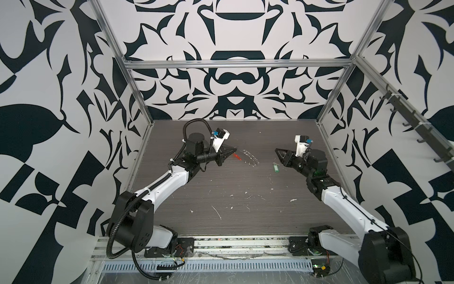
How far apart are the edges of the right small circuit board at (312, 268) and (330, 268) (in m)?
0.07
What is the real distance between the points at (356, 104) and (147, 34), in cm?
111.2
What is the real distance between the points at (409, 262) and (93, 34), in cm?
128.1
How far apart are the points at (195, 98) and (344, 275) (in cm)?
112.5
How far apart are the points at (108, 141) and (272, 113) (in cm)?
98.5
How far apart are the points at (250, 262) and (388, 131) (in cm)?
78.9
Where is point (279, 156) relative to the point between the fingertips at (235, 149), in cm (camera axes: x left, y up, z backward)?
-19.0, -3.1, 0.1
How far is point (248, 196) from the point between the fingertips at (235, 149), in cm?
27.6
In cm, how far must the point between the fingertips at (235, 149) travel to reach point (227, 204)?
28.9
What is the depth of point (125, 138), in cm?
100.2
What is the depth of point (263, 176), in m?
0.97
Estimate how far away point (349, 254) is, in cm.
50.8
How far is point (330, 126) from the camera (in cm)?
114.9
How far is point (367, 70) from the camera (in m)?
0.84
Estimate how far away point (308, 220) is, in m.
0.83
